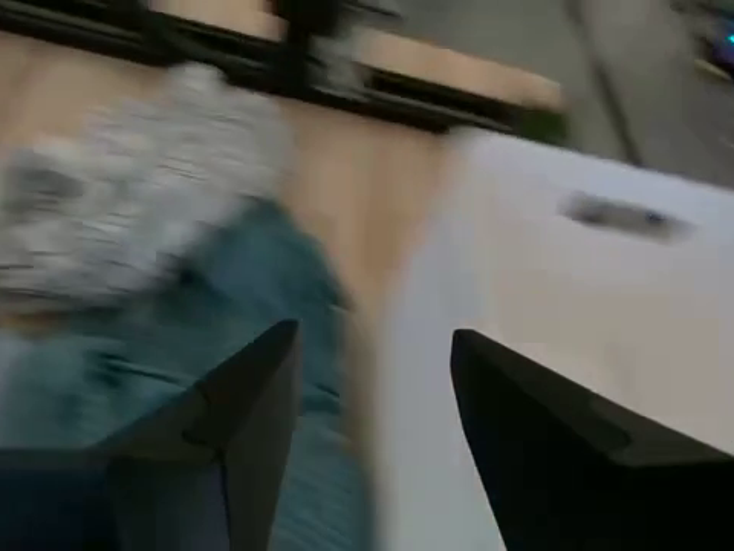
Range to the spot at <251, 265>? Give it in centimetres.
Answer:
36.1
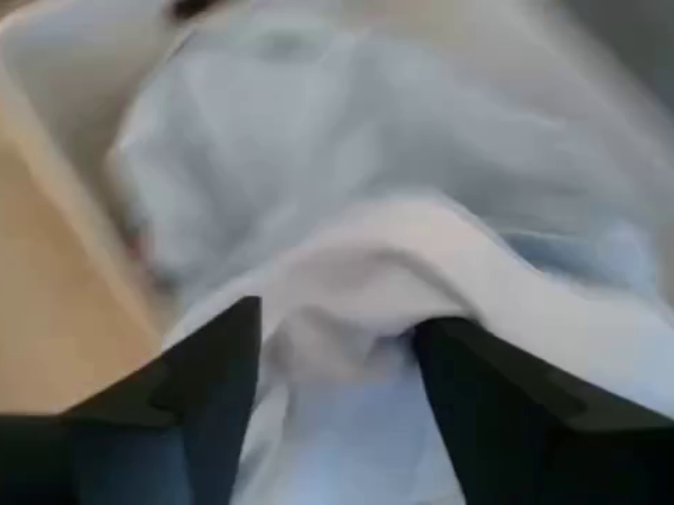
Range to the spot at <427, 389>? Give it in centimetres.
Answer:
9.9
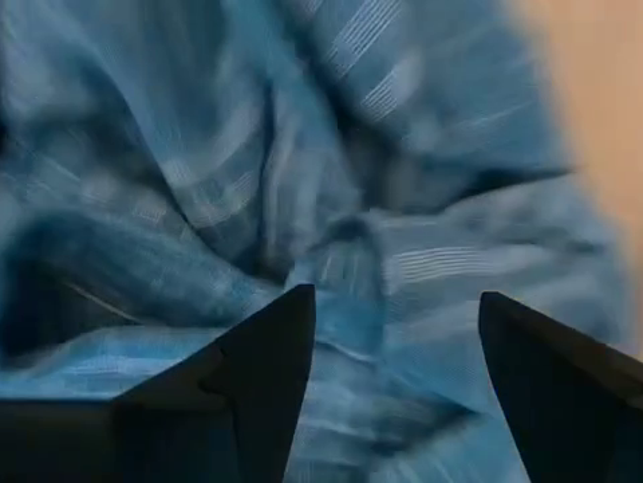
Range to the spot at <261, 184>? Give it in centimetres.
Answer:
16.5
